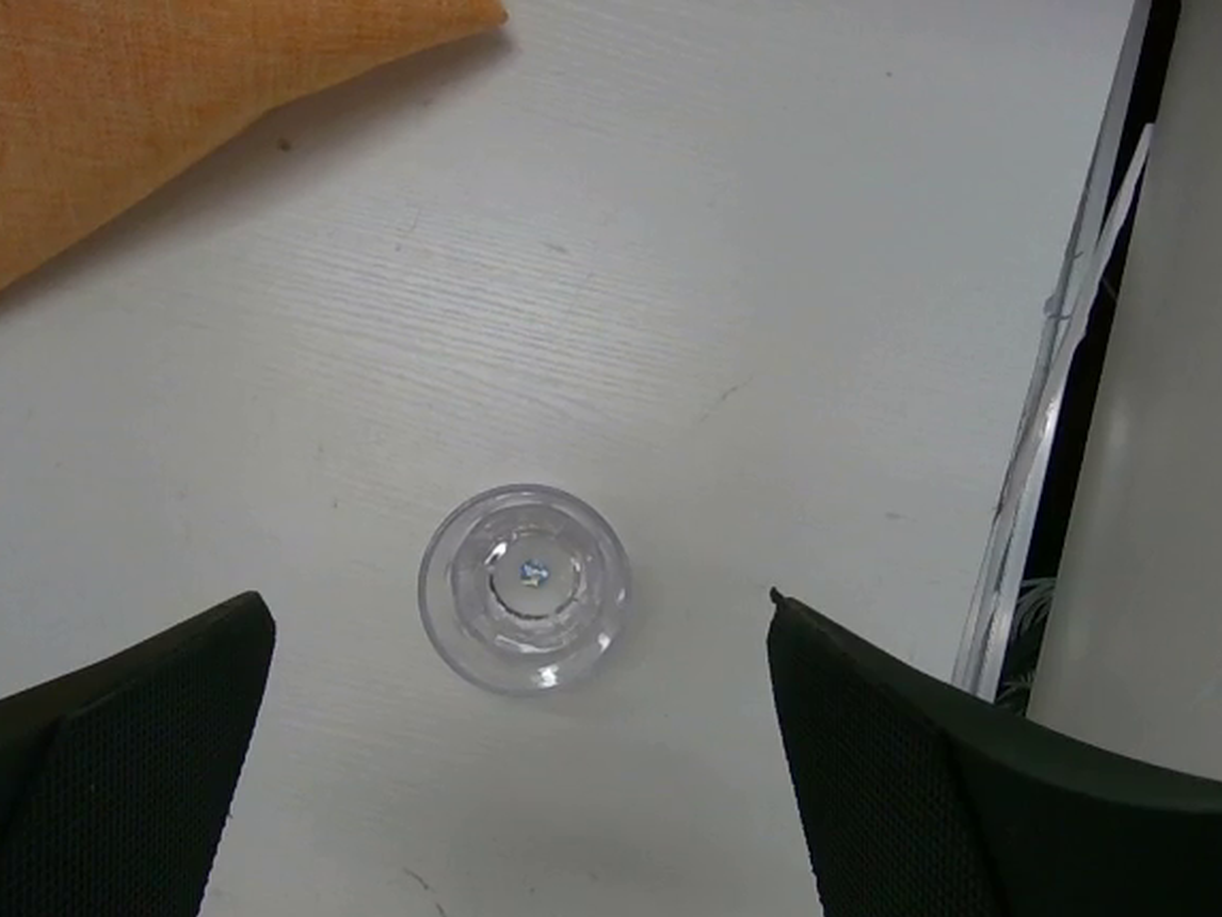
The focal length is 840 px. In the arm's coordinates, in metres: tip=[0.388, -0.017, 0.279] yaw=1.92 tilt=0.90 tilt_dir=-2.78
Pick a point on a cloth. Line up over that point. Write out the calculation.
Cloth: at (28, 118)
Spot straight below the gripper: (548, 563)
Gap right in the image ≈ -0.217 m
Gap up in the image ≈ 0.187 m
Image right, in the arm's axes = (cos(yaw), sin(yaw)) = (cos(1.92), sin(1.92)) = (-0.342, 0.940)
Image up, in the arm's axes = (-sin(yaw), cos(yaw)) = (-0.940, -0.342)
Move = gap right · image right + gap up · image up = -0.217 · (-0.342, 0.940) + 0.187 · (-0.940, -0.342) = (-0.102, -0.268) m
Target = tip + move = (0.388, -0.017) + (-0.102, -0.268) = (0.286, -0.285) m
Distance to move = √((-0.102)² + (-0.268)²) = 0.287 m
Lined up before moving (within 0.02 m)? 0.287 ≥ 0.02, so no
